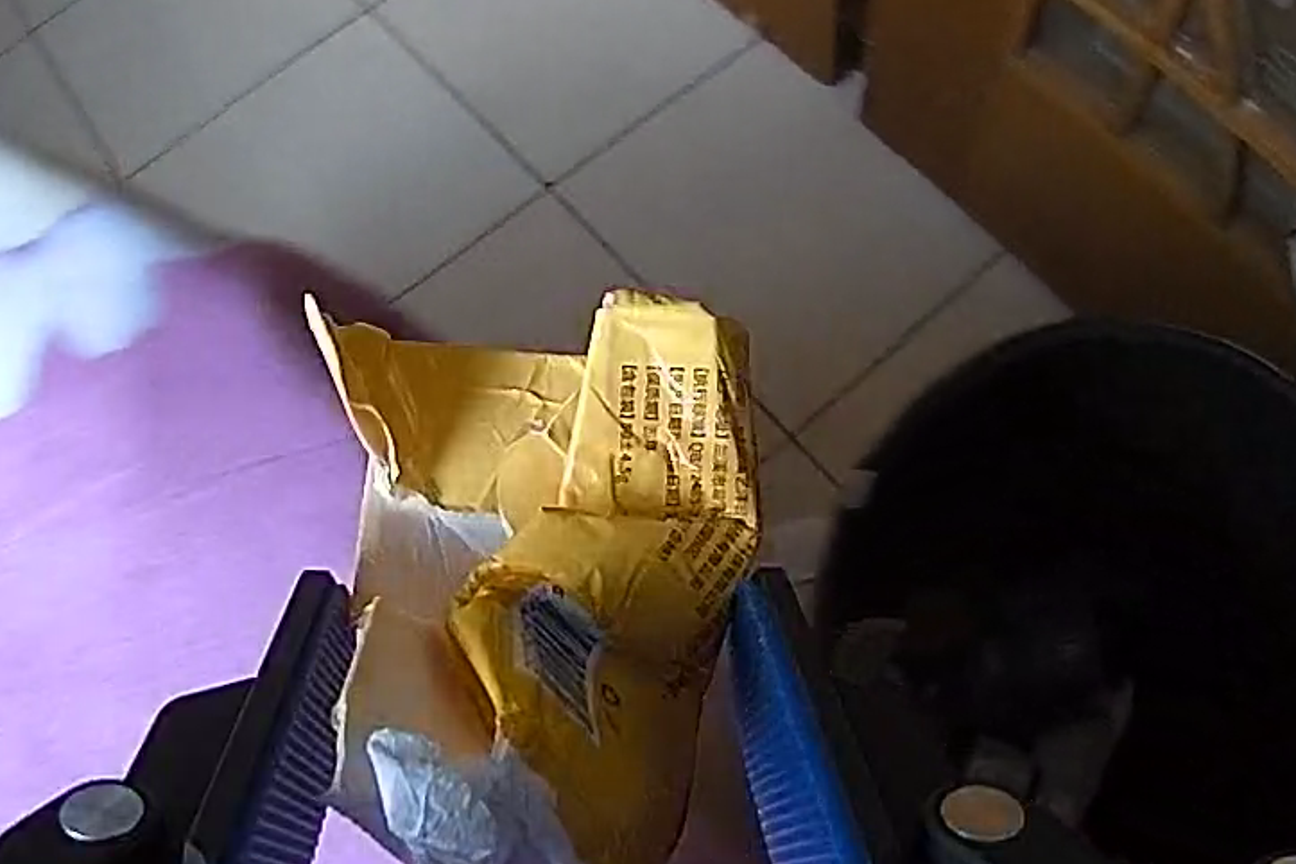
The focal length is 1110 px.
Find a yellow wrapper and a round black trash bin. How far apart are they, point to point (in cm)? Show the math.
Yellow wrapper: pixel (560, 533), depth ≈ 11.5 cm
Round black trash bin: pixel (1106, 524), depth ≈ 40.7 cm
Difference in the image plane ≈ 23.4 cm
Depth difference = 40.7 − 11.5 = 29.2 cm
Distance = √(difference in the image plane² + depth difference²) = √(23.4² + 29.2²) = 37.4 cm
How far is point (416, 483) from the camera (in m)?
0.12
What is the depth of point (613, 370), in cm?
12.5
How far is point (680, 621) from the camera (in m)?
0.11
